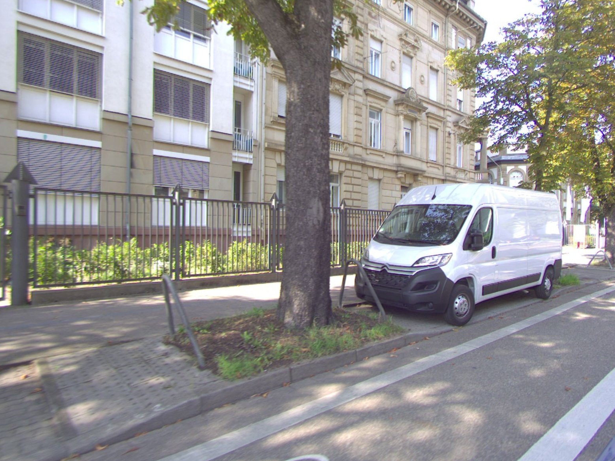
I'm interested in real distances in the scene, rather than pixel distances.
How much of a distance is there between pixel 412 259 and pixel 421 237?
614 millimetres

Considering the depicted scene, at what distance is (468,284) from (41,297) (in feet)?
24.0

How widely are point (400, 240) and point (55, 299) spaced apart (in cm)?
616

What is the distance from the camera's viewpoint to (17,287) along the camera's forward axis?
6.83 m

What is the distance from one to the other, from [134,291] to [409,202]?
5.73m

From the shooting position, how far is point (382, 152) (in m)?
22.0

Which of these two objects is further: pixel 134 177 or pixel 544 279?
pixel 134 177

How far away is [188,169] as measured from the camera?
48.8ft

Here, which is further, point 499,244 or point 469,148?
point 469,148

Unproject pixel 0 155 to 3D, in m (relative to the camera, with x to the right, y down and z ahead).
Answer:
(-8.55, -2.02, 11.36)

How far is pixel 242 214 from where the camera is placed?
9.67 meters

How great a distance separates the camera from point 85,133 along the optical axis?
41.5 feet

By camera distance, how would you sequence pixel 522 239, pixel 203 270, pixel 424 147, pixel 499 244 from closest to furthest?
pixel 499 244 → pixel 522 239 → pixel 203 270 → pixel 424 147

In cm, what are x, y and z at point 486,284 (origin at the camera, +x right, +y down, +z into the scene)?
(319, 92, 690)

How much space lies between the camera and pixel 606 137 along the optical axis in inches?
658

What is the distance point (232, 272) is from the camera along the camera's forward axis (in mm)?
9496

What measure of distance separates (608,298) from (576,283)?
1846 mm

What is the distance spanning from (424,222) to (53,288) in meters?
7.33

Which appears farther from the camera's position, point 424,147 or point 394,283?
point 424,147

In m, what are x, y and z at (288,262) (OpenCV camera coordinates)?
(-0.25, 0.41, 5.27)

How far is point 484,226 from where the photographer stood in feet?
24.0

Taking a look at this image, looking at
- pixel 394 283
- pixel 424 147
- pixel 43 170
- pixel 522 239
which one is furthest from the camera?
pixel 424 147

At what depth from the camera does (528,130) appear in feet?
41.8
